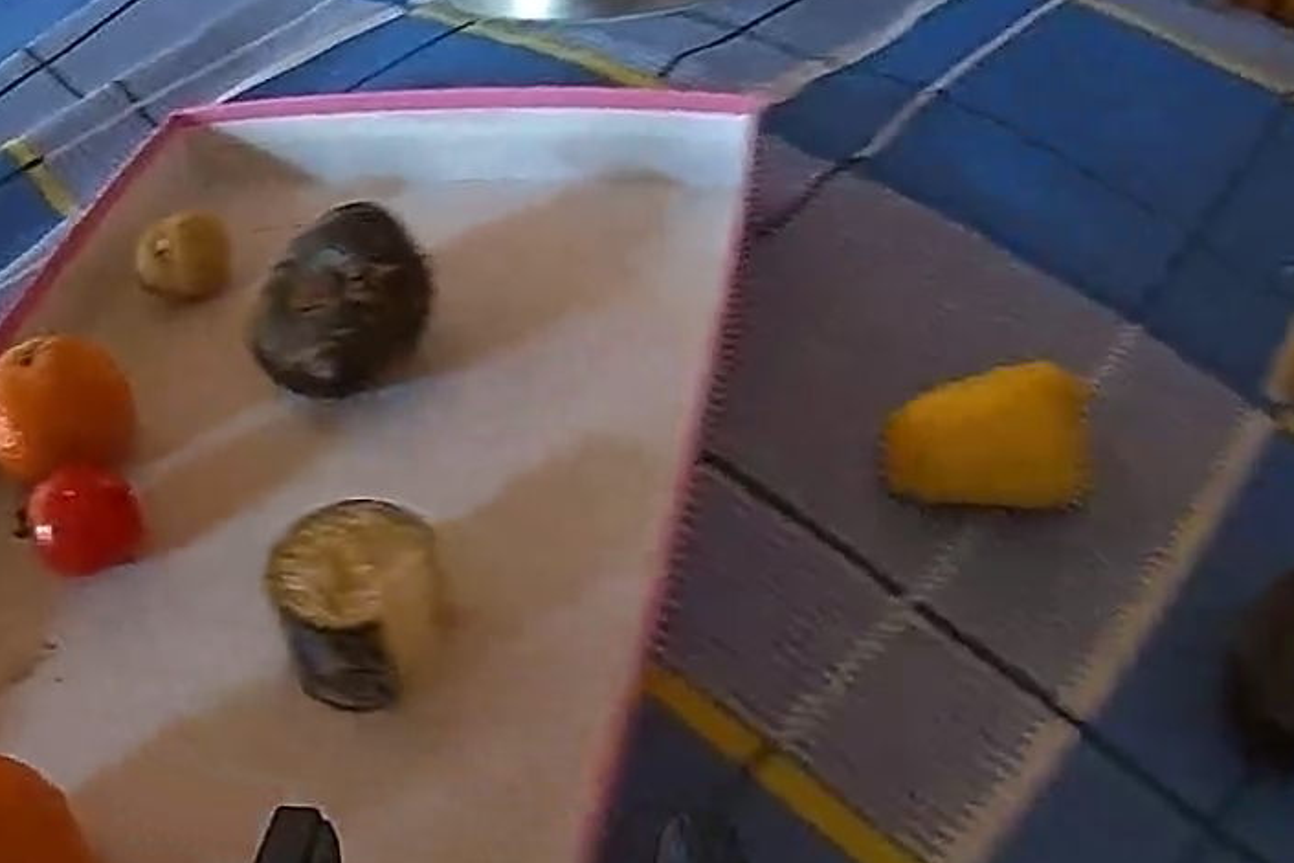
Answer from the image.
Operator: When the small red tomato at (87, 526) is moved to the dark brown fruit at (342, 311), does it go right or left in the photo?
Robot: Right.
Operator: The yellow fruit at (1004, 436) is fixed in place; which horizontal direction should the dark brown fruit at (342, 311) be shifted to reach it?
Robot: Right.
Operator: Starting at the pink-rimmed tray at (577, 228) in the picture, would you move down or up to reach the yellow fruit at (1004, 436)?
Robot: Down.
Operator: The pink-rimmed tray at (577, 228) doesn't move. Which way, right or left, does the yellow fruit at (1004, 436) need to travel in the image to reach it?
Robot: Left.
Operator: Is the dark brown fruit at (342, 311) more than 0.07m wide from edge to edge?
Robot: No.
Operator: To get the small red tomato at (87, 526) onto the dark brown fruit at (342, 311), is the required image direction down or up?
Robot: Up.
